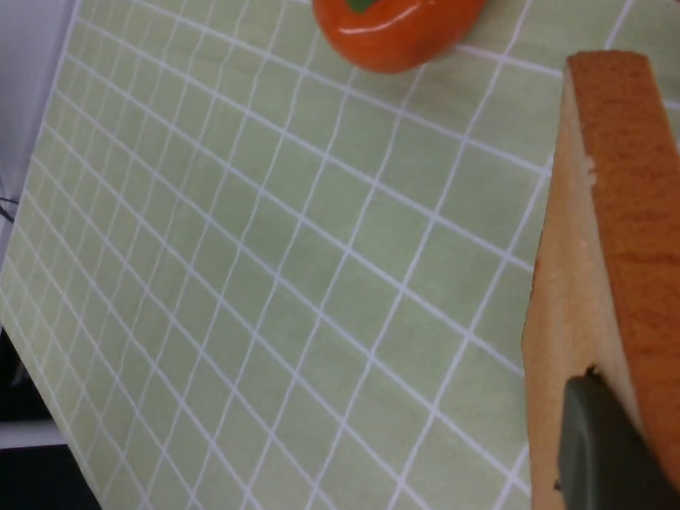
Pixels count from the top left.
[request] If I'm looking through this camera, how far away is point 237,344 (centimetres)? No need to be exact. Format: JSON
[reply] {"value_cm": 44}
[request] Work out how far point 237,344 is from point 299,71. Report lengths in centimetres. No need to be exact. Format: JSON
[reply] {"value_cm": 18}
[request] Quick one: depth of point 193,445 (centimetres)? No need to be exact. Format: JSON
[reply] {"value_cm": 46}
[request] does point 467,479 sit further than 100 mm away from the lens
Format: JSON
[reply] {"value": true}
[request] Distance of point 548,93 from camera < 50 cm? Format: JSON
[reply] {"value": true}
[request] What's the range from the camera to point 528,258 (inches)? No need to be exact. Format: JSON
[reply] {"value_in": 11}
